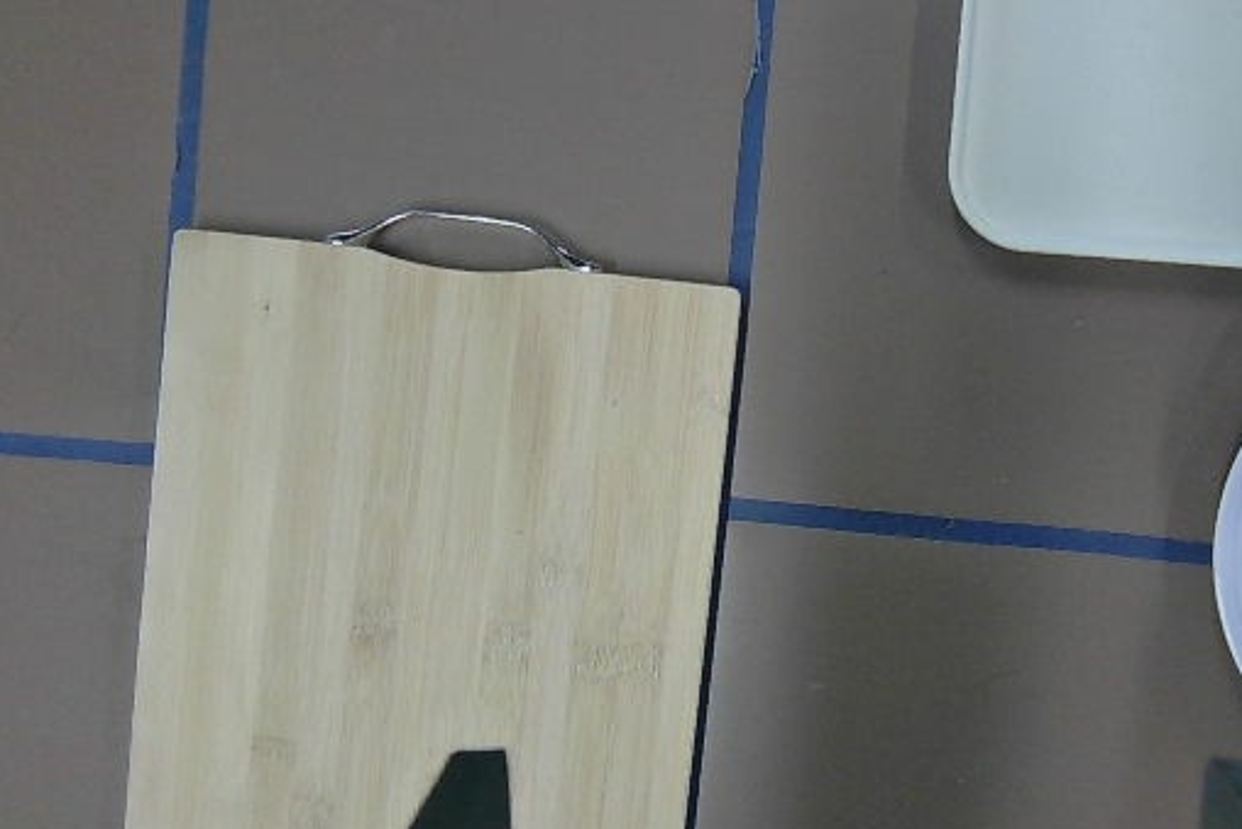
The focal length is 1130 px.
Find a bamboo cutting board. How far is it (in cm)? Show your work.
Position in the image: (436, 482)
Edges: (141, 608), (702, 657)
Span in the image = sqrt((702 - 141)^2 + (657 - 608)^2) = 563 px
True span ≈ 23.8 cm
Depth = focal length * true span / span in the image = 1130 * 23.8 / 563 = 47.8 cm
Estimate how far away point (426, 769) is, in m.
0.48
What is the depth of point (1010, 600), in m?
0.49
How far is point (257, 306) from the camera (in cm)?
47.4
